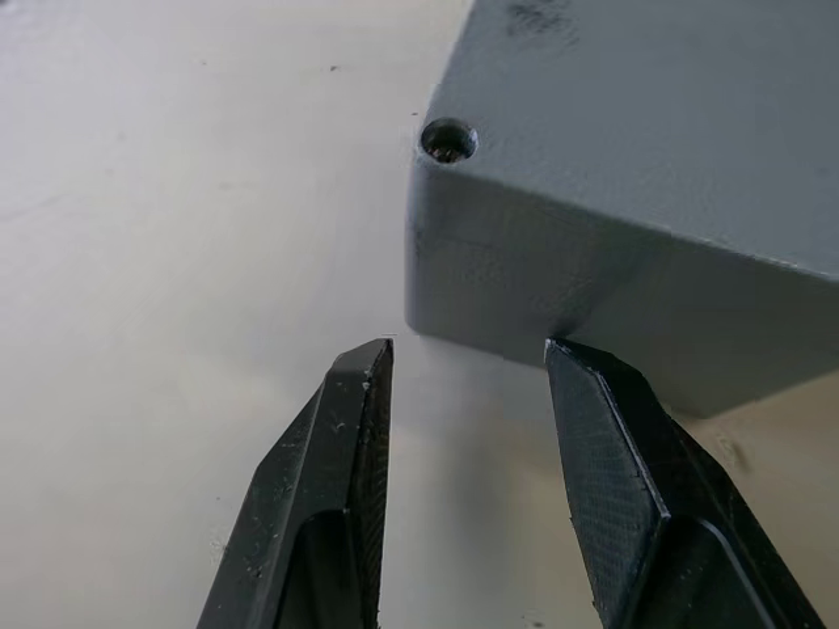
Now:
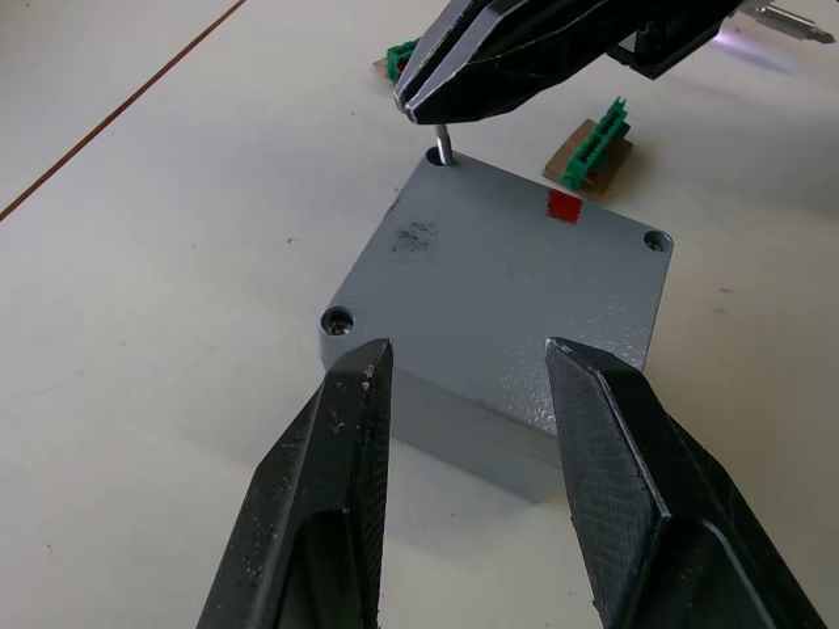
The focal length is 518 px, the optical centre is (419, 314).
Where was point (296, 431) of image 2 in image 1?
on the gripper
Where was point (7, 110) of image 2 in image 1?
out of view
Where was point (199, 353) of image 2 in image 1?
[205, 197]
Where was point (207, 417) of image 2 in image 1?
[209, 274]
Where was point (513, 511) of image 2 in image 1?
hidden
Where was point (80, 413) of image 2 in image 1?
[44, 259]
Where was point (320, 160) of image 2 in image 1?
out of view
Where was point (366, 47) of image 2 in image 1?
out of view
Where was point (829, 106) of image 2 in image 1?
out of view
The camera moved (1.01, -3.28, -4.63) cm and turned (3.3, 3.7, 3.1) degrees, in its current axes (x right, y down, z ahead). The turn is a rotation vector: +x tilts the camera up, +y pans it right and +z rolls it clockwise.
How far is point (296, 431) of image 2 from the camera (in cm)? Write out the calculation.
In image 1: it moves with the camera, so can't triangulate
Depth by eye ≈ 7.0 cm
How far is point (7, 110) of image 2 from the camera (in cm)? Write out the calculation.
In image 1: out of view, so can't triangulate
Depth by eye ≈ 22.0 cm
